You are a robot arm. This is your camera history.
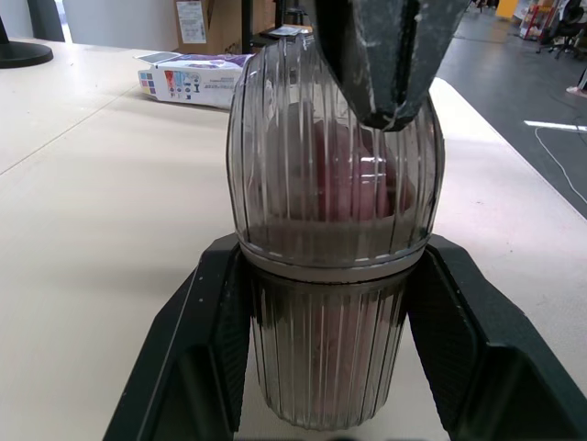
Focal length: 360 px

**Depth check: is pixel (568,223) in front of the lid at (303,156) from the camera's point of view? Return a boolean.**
false

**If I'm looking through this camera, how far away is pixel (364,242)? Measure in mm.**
about 68mm

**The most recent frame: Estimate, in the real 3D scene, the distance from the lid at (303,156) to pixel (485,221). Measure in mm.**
about 197mm

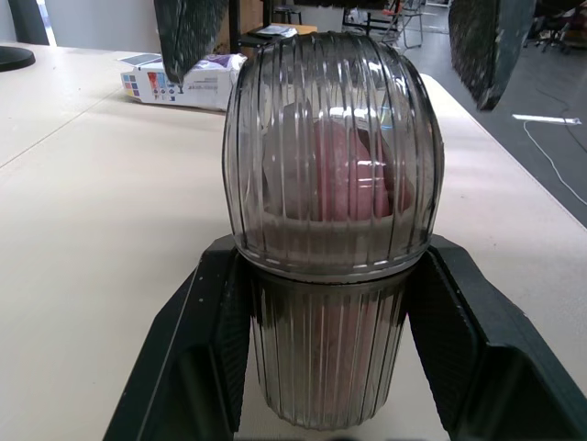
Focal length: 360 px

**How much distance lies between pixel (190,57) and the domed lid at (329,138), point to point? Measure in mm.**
about 42mm

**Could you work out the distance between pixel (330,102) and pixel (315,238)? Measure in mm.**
about 25mm

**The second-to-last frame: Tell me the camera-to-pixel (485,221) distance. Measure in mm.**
about 224mm

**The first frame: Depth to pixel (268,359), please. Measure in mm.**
about 93mm

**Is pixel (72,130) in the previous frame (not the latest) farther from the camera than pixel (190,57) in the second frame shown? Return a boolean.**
true

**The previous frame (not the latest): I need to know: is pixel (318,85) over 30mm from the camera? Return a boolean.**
true

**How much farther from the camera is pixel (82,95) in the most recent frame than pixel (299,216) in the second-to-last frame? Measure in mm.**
292mm

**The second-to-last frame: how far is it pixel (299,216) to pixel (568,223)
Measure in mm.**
about 235mm

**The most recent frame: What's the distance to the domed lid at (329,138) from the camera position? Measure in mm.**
about 63mm

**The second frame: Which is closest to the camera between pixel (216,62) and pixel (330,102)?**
pixel (330,102)

